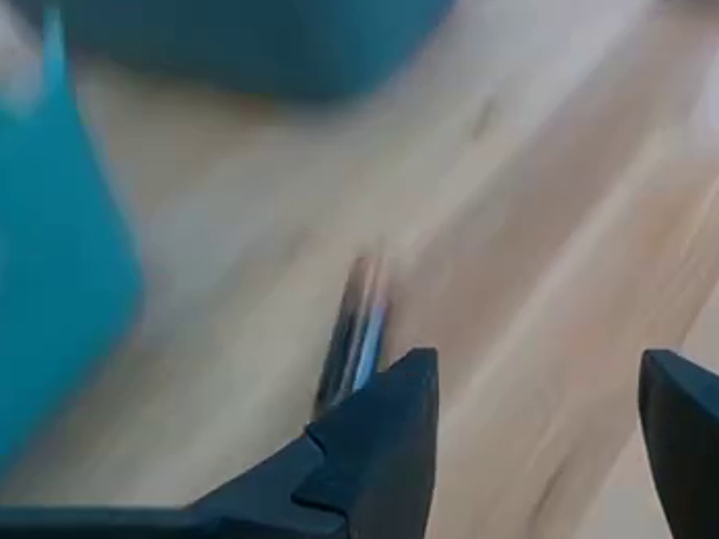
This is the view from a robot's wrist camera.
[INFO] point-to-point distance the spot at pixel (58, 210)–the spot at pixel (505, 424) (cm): 12
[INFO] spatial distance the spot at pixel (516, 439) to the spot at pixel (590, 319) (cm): 4
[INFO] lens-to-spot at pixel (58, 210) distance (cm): 17
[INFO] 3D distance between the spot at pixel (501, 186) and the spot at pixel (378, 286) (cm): 6
